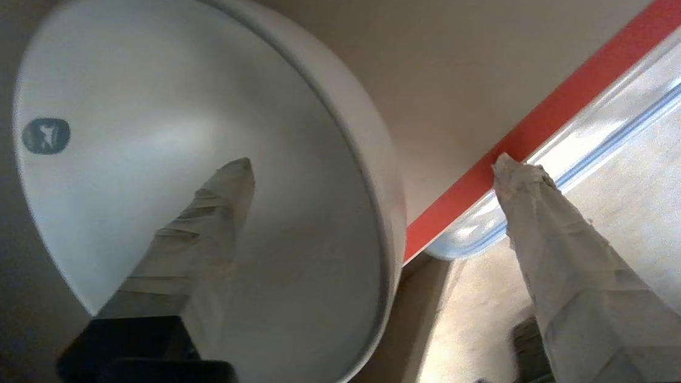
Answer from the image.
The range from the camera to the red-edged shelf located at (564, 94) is 12 centimeters.
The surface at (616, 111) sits 28 centimeters from the camera.
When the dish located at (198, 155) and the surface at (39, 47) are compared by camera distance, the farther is the dish located at (198, 155).
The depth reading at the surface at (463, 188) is 14 centimeters.
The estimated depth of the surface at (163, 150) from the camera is 15 centimeters.
